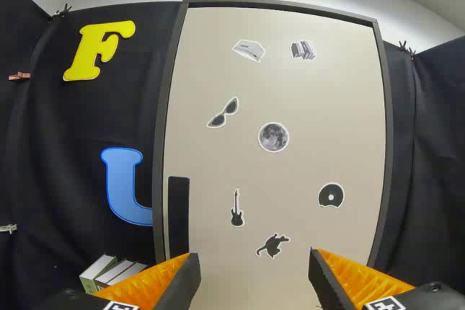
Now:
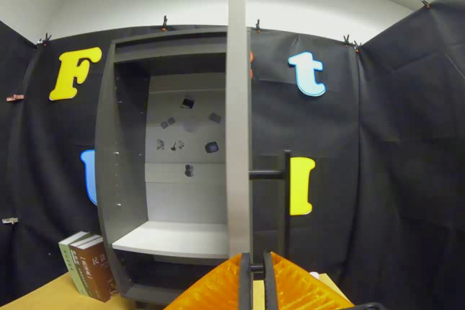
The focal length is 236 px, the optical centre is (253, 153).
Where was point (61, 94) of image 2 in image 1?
[79, 74]
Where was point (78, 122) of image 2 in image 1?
[98, 105]
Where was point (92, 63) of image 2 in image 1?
[123, 39]
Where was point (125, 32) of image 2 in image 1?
[159, 11]
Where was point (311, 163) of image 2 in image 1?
hidden
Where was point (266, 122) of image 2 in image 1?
hidden
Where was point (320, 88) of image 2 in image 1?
hidden
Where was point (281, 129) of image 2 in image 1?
hidden
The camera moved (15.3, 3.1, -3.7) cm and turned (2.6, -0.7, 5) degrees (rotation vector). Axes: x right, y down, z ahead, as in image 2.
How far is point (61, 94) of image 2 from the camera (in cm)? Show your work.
In image 1: (79, 74)
Lens distortion: too large to triangulate
Estimated depth ≈ 78.7 cm
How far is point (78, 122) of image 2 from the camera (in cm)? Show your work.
In image 1: (98, 105)
Lens distortion: too large to triangulate
Estimated depth ≈ 79.8 cm
